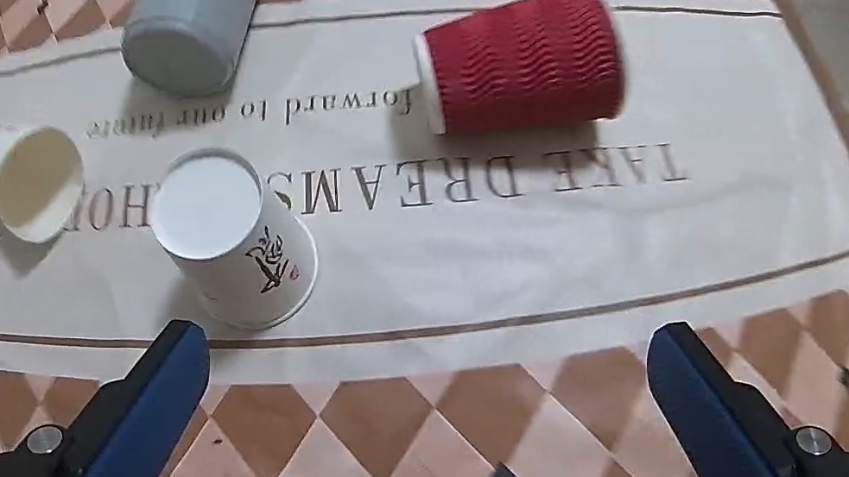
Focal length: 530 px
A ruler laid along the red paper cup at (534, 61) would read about 11 centimeters.
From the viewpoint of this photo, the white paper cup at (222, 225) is 21 centimeters away.
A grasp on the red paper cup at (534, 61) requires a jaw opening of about 7 centimeters.
